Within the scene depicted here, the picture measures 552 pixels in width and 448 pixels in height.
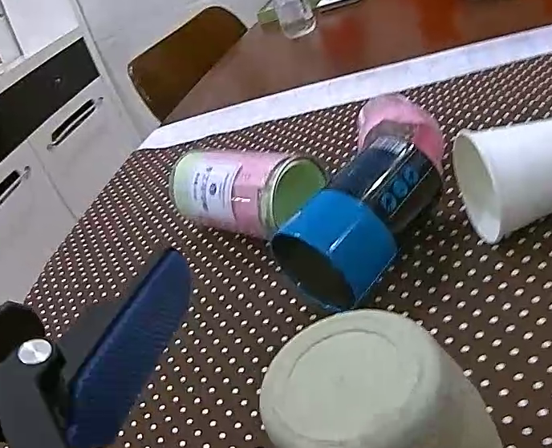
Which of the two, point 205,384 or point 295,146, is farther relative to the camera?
point 295,146

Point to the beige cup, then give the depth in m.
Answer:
(386, 429), 0.124 m

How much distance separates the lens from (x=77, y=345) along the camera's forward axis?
3.53 inches

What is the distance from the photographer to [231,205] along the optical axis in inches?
14.85

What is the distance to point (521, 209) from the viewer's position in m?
0.26

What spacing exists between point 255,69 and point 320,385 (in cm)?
74.0

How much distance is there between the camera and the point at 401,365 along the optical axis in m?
0.14

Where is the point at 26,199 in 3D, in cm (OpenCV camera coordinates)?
(-71.2, -2.6, 127.5)

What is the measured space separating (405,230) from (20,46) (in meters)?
1.83

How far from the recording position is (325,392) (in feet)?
0.47

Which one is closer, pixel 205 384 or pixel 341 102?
pixel 205 384

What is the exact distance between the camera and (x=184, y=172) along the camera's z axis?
426mm

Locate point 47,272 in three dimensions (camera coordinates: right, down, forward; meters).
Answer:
(-0.255, 0.066, 0.509)

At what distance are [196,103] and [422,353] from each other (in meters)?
0.71

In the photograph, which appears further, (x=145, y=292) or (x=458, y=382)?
(x=458, y=382)

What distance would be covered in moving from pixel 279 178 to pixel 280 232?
66 mm

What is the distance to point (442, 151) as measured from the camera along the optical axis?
36.6 centimetres

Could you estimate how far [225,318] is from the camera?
0.35 meters
